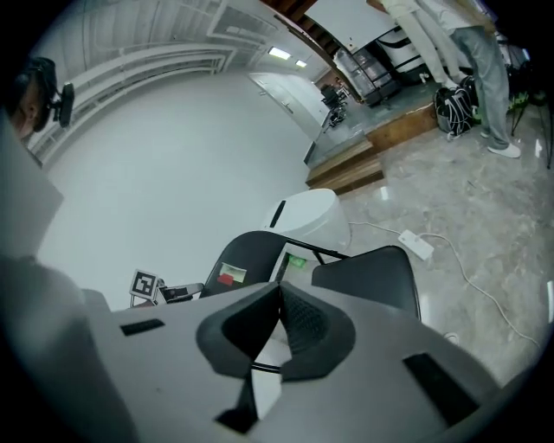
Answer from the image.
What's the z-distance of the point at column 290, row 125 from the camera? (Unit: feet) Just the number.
7.4
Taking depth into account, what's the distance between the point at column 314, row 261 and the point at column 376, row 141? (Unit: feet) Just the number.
5.3
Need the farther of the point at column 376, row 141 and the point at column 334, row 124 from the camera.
point at column 334, row 124
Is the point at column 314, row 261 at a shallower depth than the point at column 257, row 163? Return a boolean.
True
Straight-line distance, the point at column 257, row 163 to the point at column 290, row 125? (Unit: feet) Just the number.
4.9
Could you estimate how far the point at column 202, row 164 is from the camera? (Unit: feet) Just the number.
3.6
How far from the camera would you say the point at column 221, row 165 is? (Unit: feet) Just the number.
4.0
